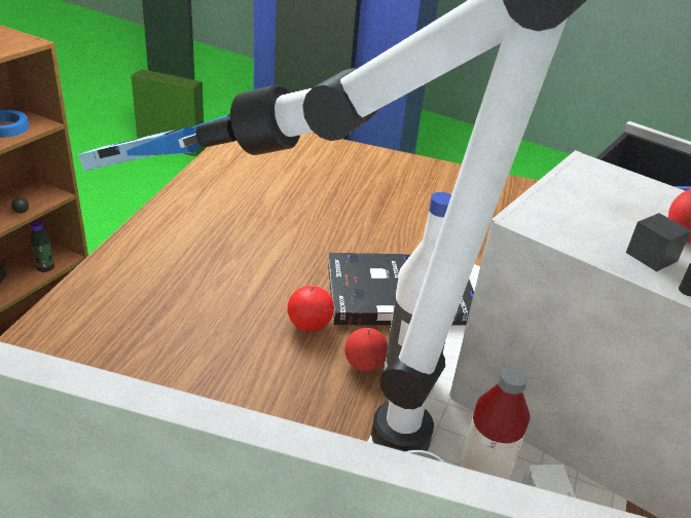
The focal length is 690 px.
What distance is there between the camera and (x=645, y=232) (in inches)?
28.61

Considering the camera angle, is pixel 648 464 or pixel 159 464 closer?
pixel 159 464

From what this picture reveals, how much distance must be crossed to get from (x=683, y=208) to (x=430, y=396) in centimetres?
41.1

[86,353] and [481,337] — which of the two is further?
[86,353]

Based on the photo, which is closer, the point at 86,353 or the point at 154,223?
the point at 86,353

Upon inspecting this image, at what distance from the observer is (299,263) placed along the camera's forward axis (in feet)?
3.89

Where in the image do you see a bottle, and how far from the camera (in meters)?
[498,426], 0.743 meters

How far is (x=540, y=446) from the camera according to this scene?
2.907 ft

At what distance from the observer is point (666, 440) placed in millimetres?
763

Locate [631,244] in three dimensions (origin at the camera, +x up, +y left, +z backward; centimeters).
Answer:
(1.6, -31.6, -74.5)

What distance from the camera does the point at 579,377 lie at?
2.629 ft

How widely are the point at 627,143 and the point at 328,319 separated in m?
0.57

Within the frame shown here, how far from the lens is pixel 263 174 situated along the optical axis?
1432mm

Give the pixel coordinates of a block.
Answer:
[657,242]

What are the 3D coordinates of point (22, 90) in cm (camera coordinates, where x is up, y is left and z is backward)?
(43.2, 82.9, -181.2)

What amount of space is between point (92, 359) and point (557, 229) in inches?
25.33

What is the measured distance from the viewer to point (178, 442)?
345 millimetres

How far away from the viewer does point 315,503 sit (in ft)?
1.12

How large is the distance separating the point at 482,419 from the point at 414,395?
84 millimetres
